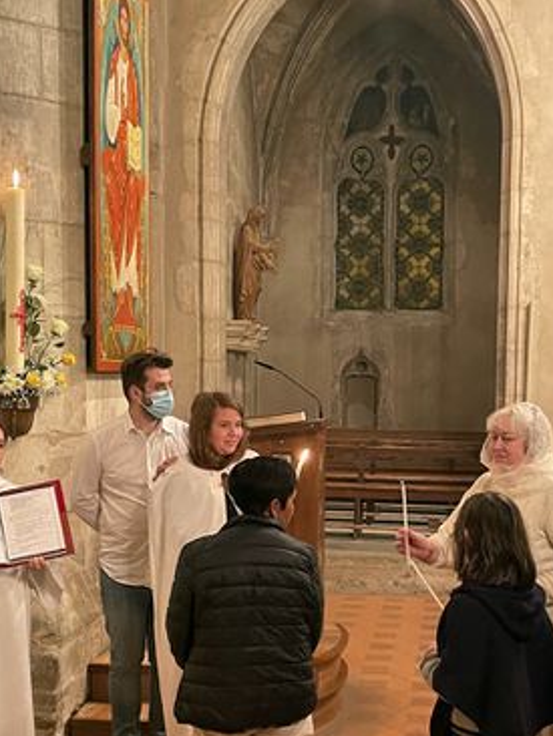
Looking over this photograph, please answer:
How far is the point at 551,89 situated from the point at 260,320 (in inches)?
284

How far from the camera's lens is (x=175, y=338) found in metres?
9.80

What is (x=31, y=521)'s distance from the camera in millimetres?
4354

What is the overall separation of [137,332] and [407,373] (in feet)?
32.0

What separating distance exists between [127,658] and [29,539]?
0.79 meters

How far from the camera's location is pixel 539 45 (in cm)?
936

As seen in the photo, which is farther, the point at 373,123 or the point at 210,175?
the point at 373,123

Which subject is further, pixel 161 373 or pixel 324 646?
pixel 324 646

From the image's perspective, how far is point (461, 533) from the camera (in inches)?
120

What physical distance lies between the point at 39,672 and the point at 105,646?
0.77 meters

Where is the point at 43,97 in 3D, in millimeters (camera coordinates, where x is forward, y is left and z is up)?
(5303, 1055, 1214)

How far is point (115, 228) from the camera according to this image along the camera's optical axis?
586 centimetres

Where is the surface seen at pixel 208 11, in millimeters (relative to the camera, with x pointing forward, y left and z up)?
(9809, 566, 2957)

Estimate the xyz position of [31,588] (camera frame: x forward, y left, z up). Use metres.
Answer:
(4.51, 0.98, -0.88)

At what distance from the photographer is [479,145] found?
15.6 m

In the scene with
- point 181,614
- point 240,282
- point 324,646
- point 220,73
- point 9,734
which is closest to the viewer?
point 181,614

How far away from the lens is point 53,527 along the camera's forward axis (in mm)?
4385

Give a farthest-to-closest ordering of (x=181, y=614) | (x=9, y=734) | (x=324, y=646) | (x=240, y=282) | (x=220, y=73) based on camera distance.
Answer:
(x=240, y=282)
(x=220, y=73)
(x=324, y=646)
(x=9, y=734)
(x=181, y=614)

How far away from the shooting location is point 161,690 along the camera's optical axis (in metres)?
4.66

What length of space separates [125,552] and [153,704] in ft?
2.37

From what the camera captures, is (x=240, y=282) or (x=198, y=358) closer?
(x=198, y=358)

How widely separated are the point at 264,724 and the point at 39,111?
319 cm

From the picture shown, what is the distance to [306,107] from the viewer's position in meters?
15.8
